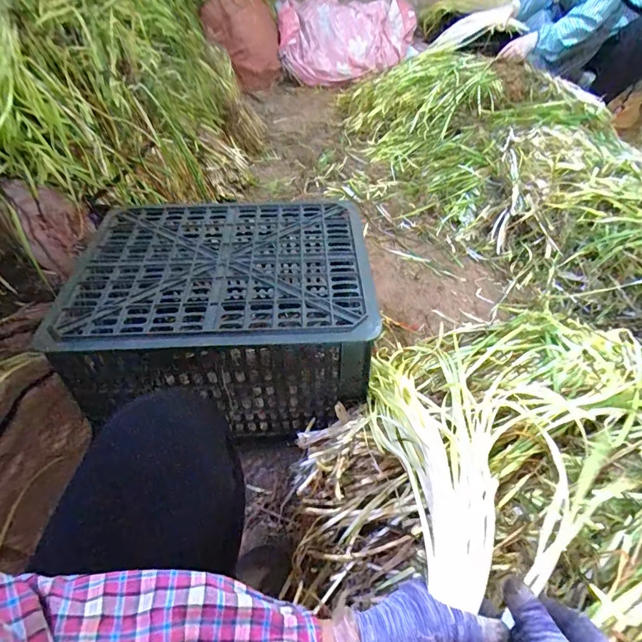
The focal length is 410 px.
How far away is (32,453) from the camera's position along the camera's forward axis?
2.466 feet

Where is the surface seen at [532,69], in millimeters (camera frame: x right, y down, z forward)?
(892, -1059, 1719)

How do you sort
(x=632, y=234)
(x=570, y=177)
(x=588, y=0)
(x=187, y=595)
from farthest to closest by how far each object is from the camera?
(x=588, y=0)
(x=570, y=177)
(x=632, y=234)
(x=187, y=595)

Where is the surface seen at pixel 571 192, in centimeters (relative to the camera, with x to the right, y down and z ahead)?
(69.1, -35.6, 112.5)

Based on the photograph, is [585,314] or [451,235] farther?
[451,235]

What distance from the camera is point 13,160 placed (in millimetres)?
705

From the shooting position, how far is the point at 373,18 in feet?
7.337

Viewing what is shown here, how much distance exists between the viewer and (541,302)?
1.041 m

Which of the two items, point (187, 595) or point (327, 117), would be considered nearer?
point (187, 595)

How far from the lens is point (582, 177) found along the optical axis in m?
1.160

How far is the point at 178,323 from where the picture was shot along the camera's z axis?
1.921 ft

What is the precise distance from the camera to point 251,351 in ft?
1.929

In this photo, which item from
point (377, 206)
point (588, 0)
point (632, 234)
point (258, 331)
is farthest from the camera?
point (588, 0)

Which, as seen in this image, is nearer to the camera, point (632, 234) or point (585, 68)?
point (632, 234)

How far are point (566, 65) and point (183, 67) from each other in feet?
5.045

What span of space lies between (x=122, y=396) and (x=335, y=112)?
1.681m

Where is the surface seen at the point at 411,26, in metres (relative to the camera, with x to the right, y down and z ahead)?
(0.509, -1.654, 2.288)

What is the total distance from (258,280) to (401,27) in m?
2.298

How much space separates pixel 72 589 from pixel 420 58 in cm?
197.7

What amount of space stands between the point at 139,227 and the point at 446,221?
36.12 inches

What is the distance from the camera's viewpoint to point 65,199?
2.641 feet

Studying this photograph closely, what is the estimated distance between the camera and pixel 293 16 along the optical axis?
2.231m

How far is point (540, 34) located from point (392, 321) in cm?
149.1
